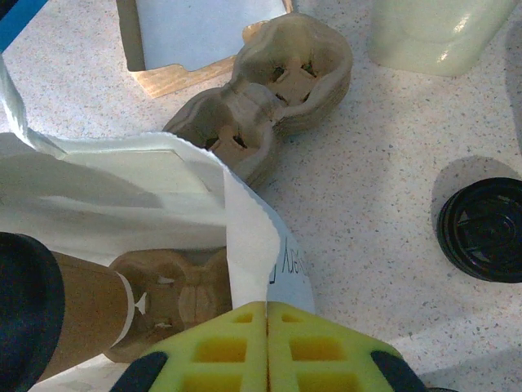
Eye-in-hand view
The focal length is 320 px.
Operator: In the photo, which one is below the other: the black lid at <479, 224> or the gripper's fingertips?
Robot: the gripper's fingertips
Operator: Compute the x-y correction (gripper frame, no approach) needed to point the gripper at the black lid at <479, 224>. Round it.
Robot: right 8in and down 3in
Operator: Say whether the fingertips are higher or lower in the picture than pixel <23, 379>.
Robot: higher
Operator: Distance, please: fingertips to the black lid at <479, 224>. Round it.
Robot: 11in
